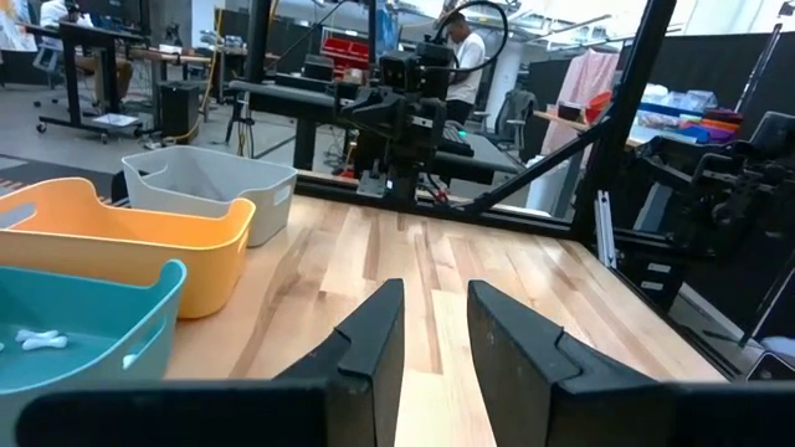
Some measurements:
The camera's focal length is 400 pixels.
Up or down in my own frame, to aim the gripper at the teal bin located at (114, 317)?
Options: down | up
down
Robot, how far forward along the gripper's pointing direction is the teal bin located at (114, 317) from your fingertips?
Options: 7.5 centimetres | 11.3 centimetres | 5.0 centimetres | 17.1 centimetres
17.1 centimetres
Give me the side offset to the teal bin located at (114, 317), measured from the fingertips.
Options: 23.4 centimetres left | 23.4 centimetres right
23.4 centimetres left
